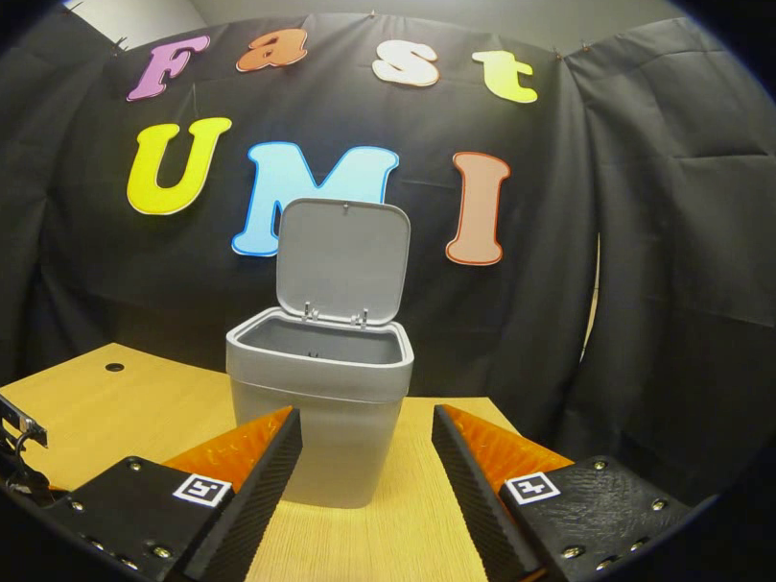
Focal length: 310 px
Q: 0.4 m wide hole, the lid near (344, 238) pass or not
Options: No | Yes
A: Yes
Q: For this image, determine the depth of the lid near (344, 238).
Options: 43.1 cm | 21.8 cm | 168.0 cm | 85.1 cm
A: 43.1 cm
